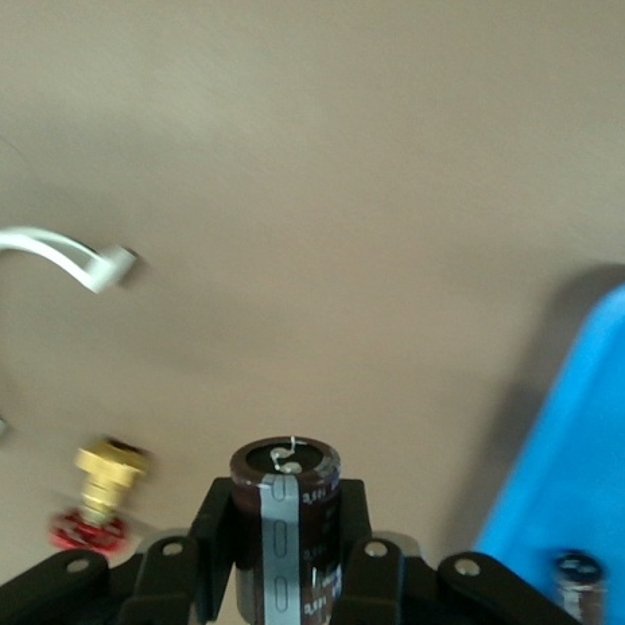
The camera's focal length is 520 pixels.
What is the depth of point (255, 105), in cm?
29.6
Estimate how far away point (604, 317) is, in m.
0.262
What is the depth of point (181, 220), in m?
0.320
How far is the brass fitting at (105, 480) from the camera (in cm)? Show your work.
Physical size ≈ 4.1 cm
Edge pixels: (76, 459), (124, 493)
Size in the image = √((124 - 76)² + (493 - 459)²) = 59 px
Distance from the camera = focal length × physical size / size in the image = 520 × 4.1 / 59 = 36.1 cm
